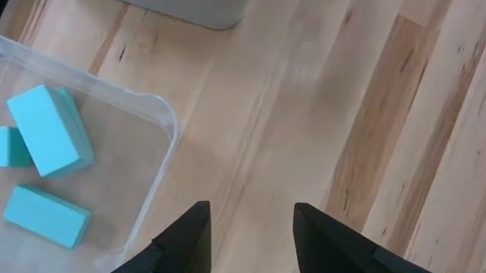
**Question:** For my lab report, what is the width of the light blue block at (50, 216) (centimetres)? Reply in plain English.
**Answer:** Roughly 3.2 centimetres.

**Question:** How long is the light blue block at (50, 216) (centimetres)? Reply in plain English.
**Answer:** Probably 6.3 centimetres.

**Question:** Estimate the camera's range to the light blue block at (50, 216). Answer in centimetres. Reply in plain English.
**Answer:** I'd say 25.7 centimetres.

